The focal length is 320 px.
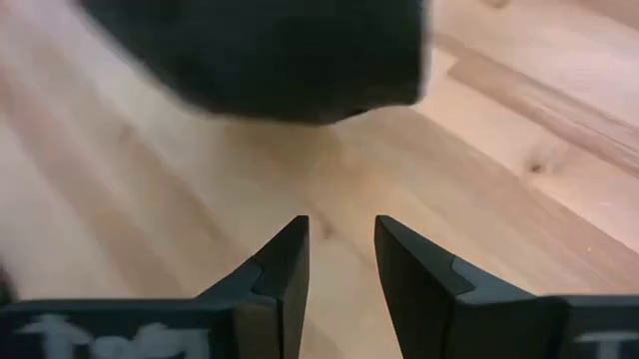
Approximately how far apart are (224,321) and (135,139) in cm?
24.8

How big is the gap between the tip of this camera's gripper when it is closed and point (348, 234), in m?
0.082

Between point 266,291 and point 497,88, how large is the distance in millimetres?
194

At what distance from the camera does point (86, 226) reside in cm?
23.1

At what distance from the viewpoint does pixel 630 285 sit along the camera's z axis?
0.153 metres

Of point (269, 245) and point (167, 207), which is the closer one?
point (269, 245)

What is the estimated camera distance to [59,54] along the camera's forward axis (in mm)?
287

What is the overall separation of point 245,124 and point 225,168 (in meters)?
0.033

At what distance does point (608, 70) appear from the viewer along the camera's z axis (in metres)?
0.183

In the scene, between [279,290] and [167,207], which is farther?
[167,207]

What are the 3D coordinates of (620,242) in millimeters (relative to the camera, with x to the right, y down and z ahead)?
(149, 31, 158)

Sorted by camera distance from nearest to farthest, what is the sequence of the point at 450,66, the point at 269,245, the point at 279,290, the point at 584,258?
the point at 279,290 < the point at 269,245 < the point at 584,258 < the point at 450,66

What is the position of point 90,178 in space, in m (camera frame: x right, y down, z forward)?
(-0.170, -0.001, 0.242)

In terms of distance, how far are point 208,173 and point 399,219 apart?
0.424 ft

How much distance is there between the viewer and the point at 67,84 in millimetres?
275

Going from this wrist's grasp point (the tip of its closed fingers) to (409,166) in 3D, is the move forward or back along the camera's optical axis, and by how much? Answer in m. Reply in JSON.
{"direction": "forward", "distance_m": 0.084}

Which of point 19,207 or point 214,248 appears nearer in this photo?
point 214,248

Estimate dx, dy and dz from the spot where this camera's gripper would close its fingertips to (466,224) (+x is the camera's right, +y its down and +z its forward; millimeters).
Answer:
(71, 6, 68)

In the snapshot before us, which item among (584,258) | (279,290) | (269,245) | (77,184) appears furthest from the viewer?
(77,184)

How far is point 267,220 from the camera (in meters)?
0.203

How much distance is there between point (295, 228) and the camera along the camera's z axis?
92 mm

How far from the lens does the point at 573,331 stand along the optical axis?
0.035 metres

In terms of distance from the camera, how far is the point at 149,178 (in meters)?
0.230

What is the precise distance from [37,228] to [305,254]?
10.12 inches

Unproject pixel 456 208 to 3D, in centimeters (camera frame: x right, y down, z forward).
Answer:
(7.8, 1.6, 18.0)

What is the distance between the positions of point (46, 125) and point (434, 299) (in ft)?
1.075

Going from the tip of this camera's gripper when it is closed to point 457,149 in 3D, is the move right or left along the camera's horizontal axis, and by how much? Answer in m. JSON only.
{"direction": "right", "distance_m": 0.072}
